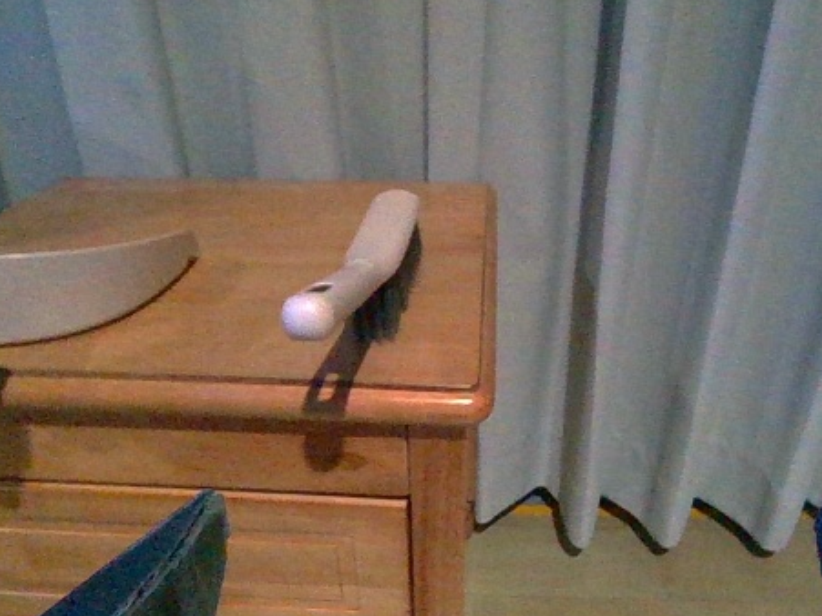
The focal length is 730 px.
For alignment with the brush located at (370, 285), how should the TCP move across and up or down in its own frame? 5.9 cm to the left, then 10.4 cm down.
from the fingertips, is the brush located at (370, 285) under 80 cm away Yes.
